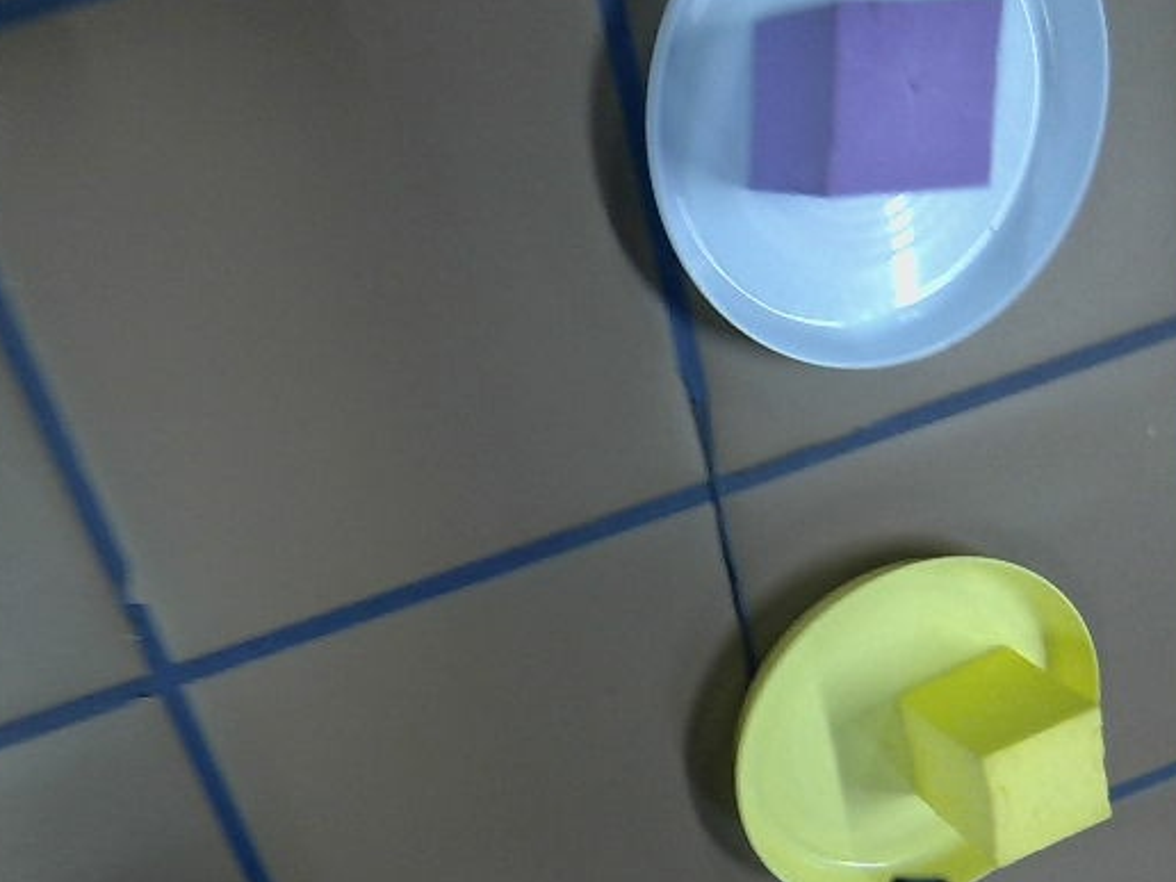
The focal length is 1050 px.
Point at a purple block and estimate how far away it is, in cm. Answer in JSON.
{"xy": [874, 90], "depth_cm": 33.2}
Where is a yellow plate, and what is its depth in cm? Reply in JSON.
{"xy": [833, 817], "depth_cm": 50.4}
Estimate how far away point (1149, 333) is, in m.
0.459
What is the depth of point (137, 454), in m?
0.398
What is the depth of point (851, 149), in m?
0.337
